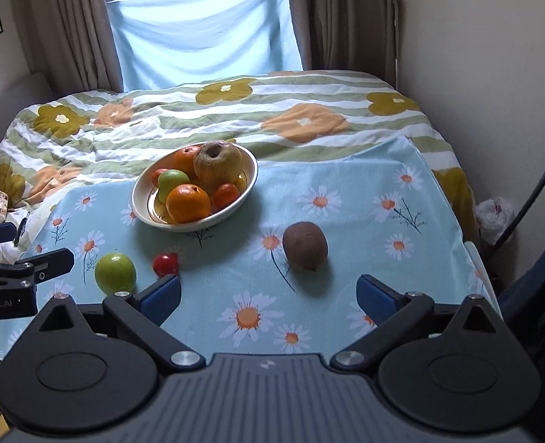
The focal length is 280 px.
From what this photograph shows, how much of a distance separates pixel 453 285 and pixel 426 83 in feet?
3.64

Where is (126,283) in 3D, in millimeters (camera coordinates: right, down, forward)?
(-170, 74, 291)

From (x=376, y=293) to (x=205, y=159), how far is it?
1.061 ft

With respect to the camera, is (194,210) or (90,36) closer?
(194,210)

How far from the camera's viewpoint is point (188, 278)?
32.3 cm

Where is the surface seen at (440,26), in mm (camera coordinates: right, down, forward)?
(673, -755, 747)

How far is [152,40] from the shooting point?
1308mm

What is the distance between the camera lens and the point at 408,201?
373 mm

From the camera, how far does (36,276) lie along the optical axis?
13.3 centimetres

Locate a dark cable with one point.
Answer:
(526, 205)

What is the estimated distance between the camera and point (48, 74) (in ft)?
3.79

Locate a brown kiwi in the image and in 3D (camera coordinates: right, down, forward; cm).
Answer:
(304,251), at (3.5, 3.2, 29.8)

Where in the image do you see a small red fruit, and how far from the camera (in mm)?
(166, 264), 312 mm

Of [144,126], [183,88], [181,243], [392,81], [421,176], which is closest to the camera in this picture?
[181,243]

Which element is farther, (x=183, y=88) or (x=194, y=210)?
(x=183, y=88)

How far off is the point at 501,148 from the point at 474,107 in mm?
191

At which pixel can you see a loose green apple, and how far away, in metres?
(116, 273), 0.284 metres

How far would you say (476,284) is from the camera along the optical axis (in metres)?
0.24

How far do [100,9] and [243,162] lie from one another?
1.55 m

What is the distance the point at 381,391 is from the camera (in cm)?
4.7

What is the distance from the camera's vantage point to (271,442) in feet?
0.12

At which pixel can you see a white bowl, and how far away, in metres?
[250,175], 0.413 metres
